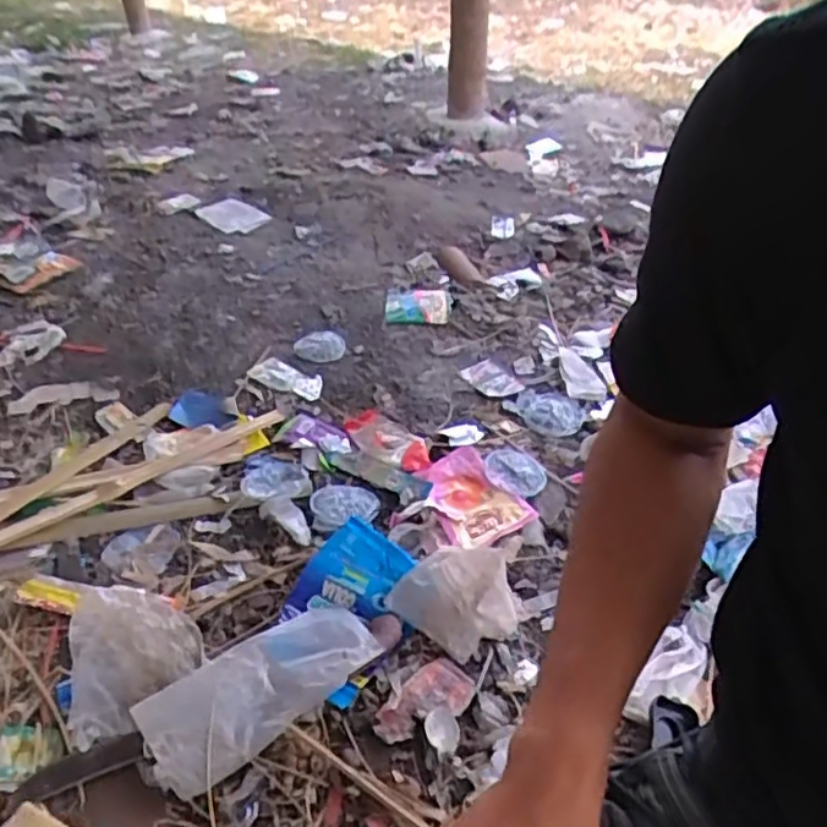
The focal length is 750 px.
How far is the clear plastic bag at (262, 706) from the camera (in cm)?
79.8
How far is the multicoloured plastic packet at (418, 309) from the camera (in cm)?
144.7
